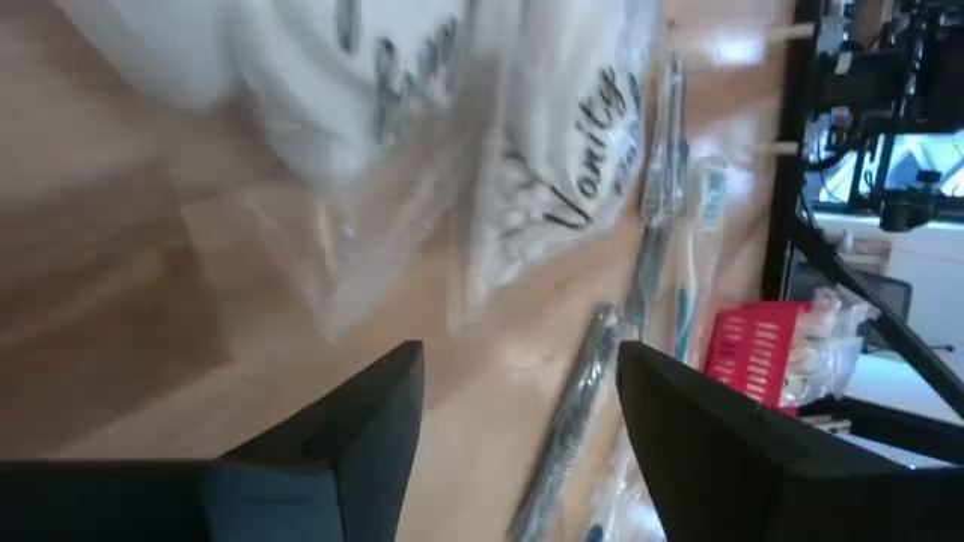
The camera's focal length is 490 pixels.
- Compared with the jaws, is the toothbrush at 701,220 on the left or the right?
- Confirmed: right.
